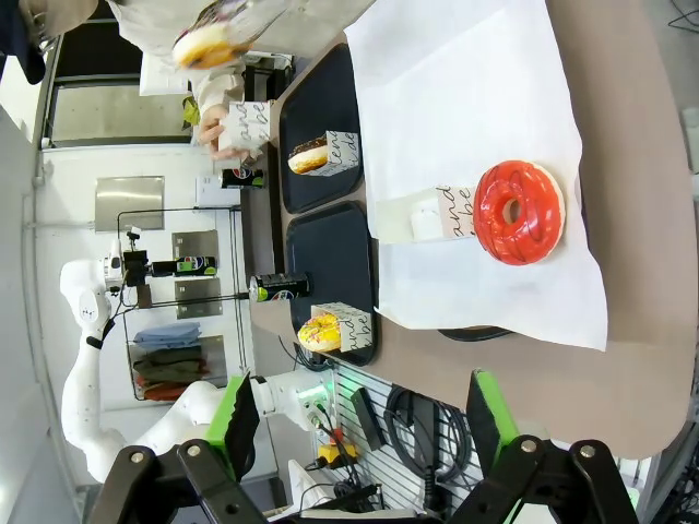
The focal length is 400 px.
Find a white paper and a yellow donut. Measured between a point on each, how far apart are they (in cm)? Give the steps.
White paper: at (462, 93), depth ~ 35.9 cm
Yellow donut: at (319, 335), depth ~ 58.9 cm
Gap across the image ~ 31.4 cm
Depth gap = 58.9 - 35.9 = 23.0 cm
Total distance = sqrt(gap across the image**2 + depth gap**2) = sqrt(31.4**2 + 23.0**2) = 38.9 cm
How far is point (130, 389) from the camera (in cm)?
322.7
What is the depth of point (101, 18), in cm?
271.2
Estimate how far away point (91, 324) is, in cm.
78.4
